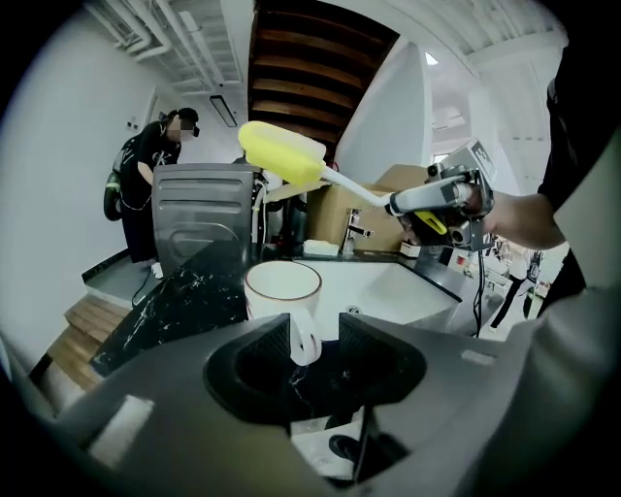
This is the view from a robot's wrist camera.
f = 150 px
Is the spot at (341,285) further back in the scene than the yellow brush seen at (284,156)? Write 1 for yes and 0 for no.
1
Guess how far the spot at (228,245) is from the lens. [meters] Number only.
0.460
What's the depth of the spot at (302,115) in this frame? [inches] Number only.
56.7
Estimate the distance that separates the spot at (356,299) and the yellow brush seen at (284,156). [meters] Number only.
0.285
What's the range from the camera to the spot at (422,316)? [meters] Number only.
0.242
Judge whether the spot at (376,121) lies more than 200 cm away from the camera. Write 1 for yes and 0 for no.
0
